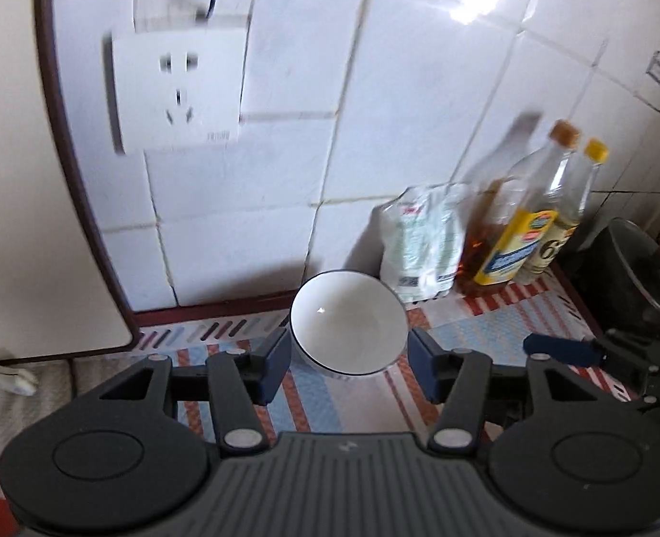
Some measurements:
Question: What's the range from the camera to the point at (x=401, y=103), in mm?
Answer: about 268 mm

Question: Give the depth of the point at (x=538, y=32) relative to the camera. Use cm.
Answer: about 23 cm

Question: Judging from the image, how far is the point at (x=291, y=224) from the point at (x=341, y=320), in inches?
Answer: about 5 in

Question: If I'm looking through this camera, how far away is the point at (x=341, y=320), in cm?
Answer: about 38 cm

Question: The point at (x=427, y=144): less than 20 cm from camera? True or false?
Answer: false

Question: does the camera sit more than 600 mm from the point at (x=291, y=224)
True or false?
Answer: false

